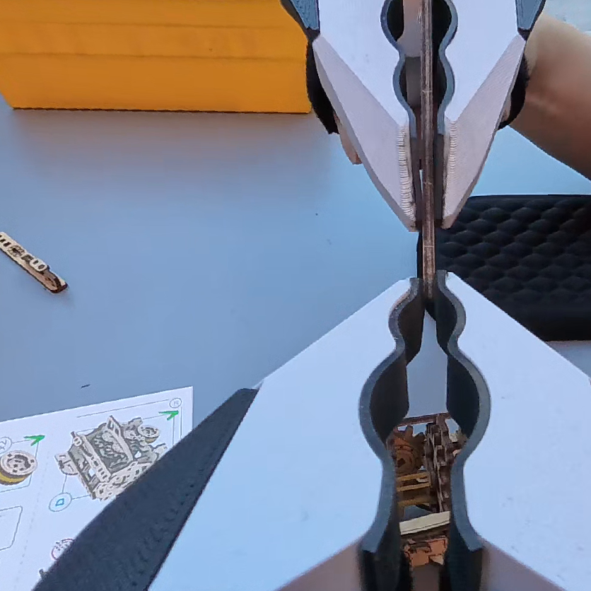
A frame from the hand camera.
The spot at pixel (259, 342) has a depth from the camera of 14 inches.
Of the spot at pixel (42, 49) and the spot at pixel (249, 407), the camera is farther from the spot at pixel (42, 49).
The camera sees the spot at pixel (391, 172) at a depth of 6 inches.
The spot at pixel (119, 133) is at a depth of 22 inches.
The distance of the spot at pixel (259, 342) from the spot at pixel (249, 407) is about 10 inches.
The depth of the spot at pixel (34, 383) is 14 inches.
The camera is separated from the spot at pixel (184, 101) by 22 inches.
The direct distance between the spot at pixel (119, 133) and the spot at pixel (391, 172) works out to 17 inches.
